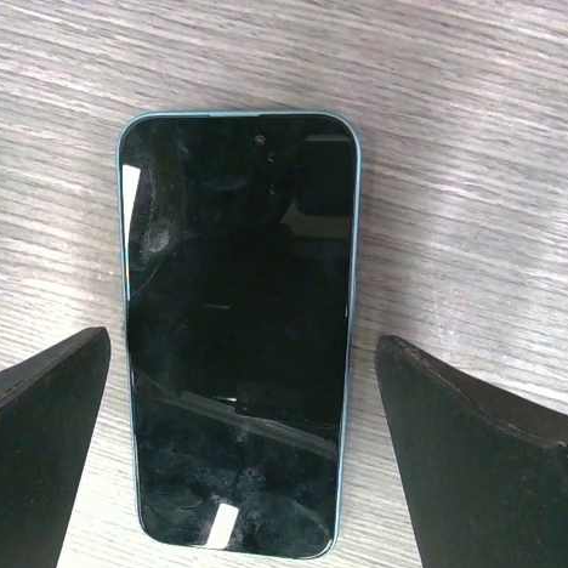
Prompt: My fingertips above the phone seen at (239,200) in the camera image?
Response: no

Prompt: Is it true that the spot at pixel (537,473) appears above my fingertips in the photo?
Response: no

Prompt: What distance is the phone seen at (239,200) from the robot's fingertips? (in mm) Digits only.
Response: 45

